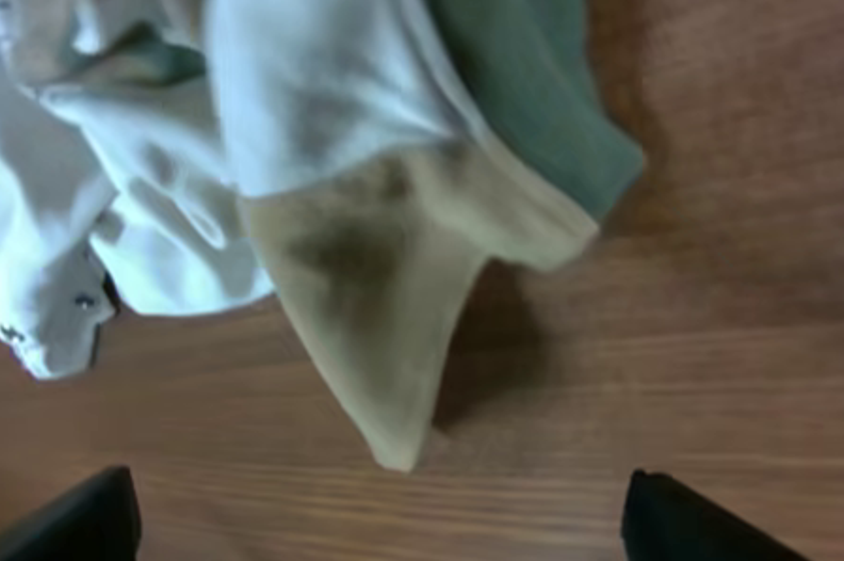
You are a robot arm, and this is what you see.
If the camera were level and pointing due north, would the white fabric at (x=113, y=151) be toward the east or west?
=> West.
A person stands in front of the camera, facing it. Which of their hands, right or left, is farther from the white fabric at (x=113, y=151)?
=> Left.
